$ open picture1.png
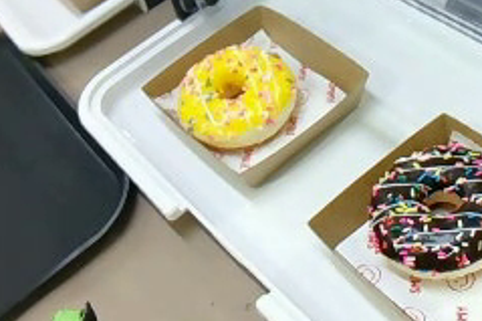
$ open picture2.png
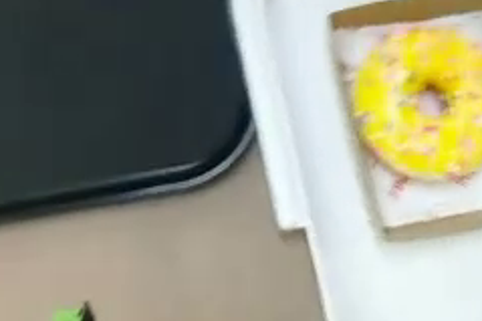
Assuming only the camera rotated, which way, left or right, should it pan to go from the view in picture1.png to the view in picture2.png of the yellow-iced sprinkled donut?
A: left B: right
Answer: A
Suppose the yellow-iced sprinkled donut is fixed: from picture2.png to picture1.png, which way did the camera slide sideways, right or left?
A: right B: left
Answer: A
